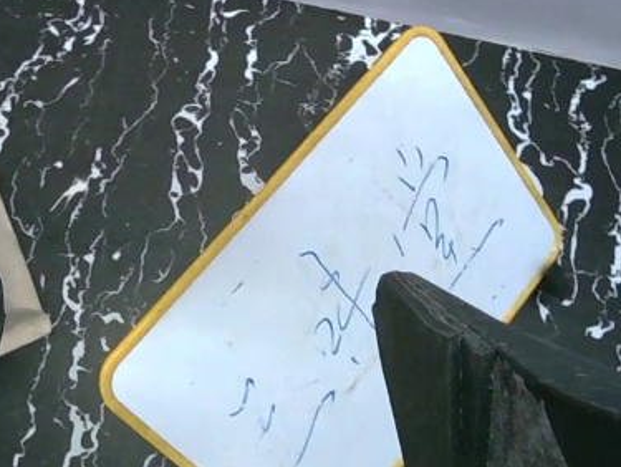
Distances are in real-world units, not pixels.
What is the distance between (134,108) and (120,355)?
0.257 m

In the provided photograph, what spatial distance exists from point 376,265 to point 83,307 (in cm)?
22.2

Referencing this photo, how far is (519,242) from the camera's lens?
48.5 cm

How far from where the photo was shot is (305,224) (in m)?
0.385

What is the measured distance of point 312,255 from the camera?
1.282 feet

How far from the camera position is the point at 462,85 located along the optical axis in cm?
43.6

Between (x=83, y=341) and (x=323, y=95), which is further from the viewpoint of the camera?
(x=323, y=95)

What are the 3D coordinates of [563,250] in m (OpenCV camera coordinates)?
(0.196, 0.013, 0.539)

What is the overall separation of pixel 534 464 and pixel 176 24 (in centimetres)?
53.1

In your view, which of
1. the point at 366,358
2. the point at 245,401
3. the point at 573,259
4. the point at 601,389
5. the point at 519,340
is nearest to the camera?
the point at 601,389

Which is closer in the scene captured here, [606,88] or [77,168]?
[77,168]

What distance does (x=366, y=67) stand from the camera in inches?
22.12

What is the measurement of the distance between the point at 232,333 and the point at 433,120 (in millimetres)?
186

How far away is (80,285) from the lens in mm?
481

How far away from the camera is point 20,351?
18.19 inches

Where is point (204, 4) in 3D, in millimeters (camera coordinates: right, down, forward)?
(-93, -202, 559)

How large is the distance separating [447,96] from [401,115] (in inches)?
1.55

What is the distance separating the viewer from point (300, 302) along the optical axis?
391mm

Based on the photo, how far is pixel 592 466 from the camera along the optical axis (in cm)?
7.2

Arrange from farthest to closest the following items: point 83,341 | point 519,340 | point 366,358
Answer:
point 83,341 > point 366,358 > point 519,340

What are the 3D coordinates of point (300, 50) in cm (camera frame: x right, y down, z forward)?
(-0.9, -15.7, 55.8)

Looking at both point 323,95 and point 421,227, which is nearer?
point 421,227

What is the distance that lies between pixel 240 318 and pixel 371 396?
0.370 feet
